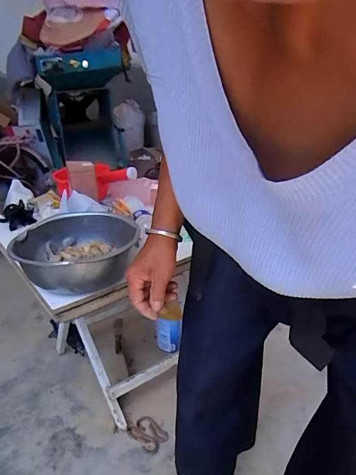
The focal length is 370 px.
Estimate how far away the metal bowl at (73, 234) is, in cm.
74.8
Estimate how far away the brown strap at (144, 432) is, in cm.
103.0
